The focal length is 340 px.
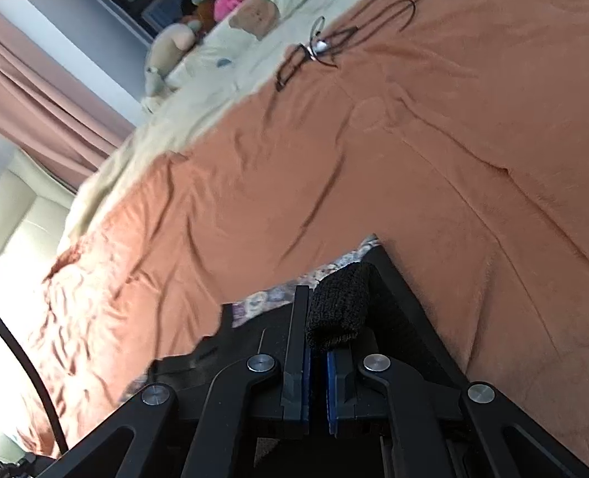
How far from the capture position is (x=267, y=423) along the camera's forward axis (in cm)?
7.2

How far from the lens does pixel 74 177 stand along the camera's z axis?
1.522 metres

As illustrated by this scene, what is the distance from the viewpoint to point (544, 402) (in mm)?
127

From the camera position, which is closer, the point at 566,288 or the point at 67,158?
the point at 566,288

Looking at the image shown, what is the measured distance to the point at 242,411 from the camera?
6.8cm

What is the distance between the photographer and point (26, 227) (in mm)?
1377

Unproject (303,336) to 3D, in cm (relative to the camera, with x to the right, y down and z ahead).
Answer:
(0.2, 2.8, 9.7)

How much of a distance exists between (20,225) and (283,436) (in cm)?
185.8

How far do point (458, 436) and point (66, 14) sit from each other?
7.021 ft

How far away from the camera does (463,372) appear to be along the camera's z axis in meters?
0.168

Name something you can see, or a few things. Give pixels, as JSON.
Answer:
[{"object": "tangled black cord", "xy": [343, 41]}]

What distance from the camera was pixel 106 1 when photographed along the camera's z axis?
64.46 inches

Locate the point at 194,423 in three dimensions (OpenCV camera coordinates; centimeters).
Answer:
(-2.3, 4.2, 7.1)

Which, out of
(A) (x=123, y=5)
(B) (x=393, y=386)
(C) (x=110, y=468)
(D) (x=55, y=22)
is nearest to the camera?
(C) (x=110, y=468)

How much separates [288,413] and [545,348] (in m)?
0.146

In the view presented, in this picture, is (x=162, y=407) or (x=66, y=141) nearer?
(x=162, y=407)

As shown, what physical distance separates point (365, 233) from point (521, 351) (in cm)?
17.4

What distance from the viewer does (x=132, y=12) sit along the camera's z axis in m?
1.785
